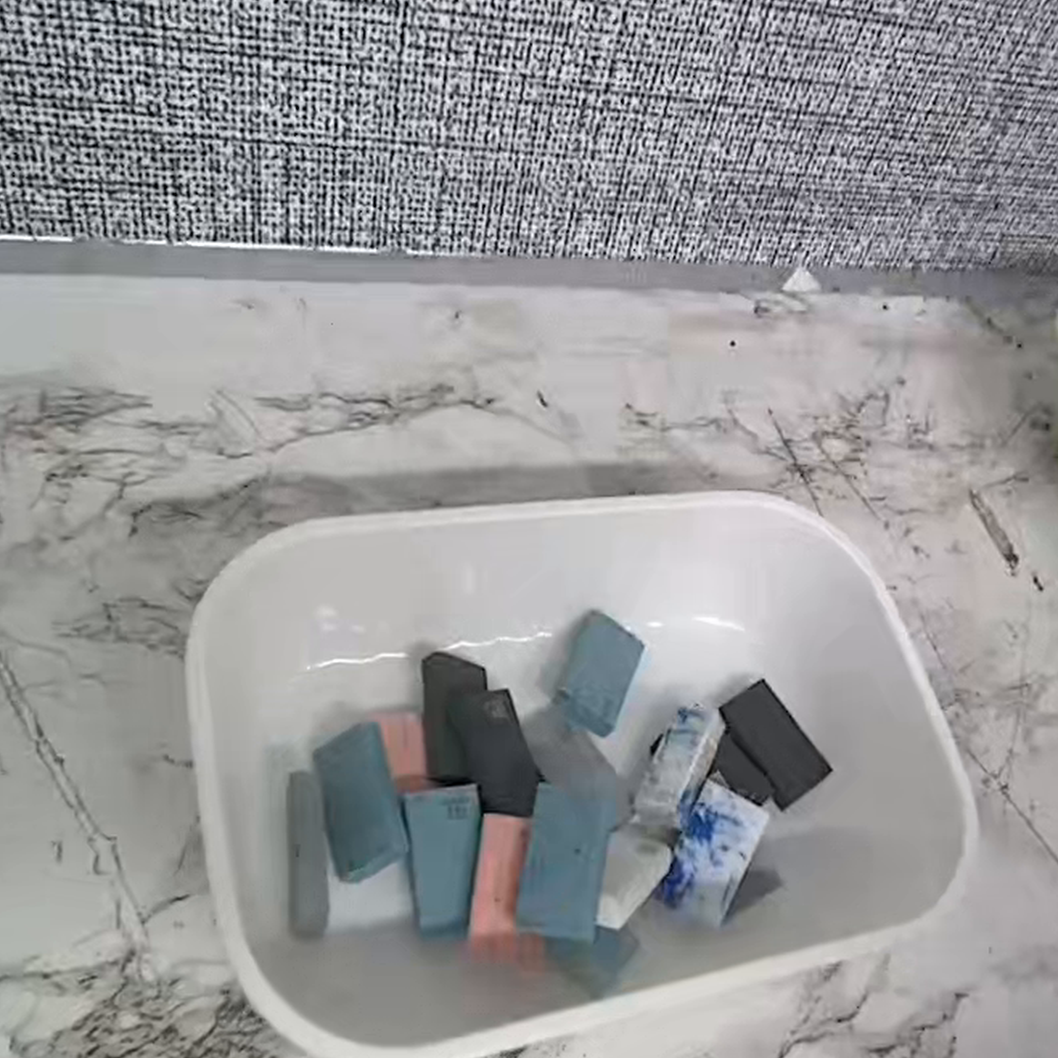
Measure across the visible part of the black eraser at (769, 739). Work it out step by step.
Physical size ≈ 4.3 cm
Opposite edges: (736, 696), (808, 790)
Size in pixels = √((808 - 736)² + (790 - 696)²) = 118 px
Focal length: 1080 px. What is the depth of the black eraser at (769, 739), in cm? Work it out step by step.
Depth = focal length × physical size / size in pixels = 1080 × 4.3 / 118 = 39.4 cm
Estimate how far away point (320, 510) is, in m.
0.41
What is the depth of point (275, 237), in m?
0.49
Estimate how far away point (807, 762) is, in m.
0.41
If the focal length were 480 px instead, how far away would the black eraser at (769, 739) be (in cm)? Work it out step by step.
Depth = focal length × physical size / size in pixels = 480 × 4.3 / 118 = 17.5 cm
